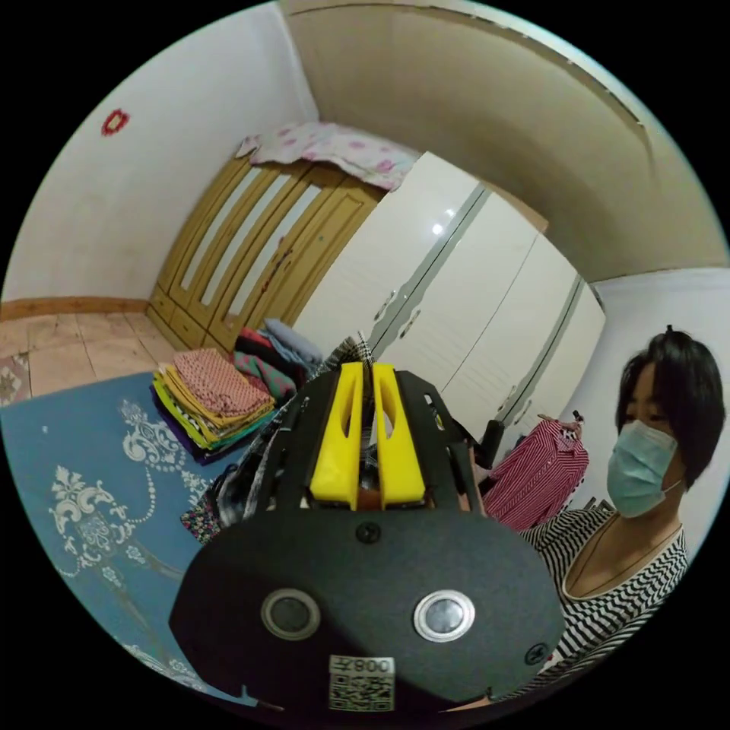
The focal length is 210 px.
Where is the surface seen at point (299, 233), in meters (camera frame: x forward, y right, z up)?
(2.007, -0.751, 1.512)

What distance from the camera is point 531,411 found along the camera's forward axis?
2368 millimetres

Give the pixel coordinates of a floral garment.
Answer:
(198, 516)

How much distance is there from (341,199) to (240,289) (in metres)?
1.562

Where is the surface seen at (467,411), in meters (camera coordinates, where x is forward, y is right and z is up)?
(2.425, 1.208, -0.483)

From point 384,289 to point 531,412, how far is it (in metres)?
2.490

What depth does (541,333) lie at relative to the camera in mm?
2214

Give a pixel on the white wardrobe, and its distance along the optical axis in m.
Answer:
(471, 304), 2.222 m

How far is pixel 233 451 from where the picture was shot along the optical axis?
117.8cm

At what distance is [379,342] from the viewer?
2345 mm

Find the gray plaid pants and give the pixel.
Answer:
[347,353]

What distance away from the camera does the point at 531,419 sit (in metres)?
2.381

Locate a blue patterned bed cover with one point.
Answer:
(76, 471)

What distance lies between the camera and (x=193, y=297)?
228.8 cm

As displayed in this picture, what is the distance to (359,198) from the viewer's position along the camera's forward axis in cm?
187.7

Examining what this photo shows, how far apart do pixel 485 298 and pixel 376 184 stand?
172.9 cm

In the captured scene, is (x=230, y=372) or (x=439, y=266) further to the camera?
(x=439, y=266)

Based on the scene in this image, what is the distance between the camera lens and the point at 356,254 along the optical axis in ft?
6.940

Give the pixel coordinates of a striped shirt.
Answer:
(616, 593)

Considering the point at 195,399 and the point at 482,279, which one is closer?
the point at 195,399

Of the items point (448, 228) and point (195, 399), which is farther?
point (448, 228)

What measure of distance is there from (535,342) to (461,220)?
5.819ft
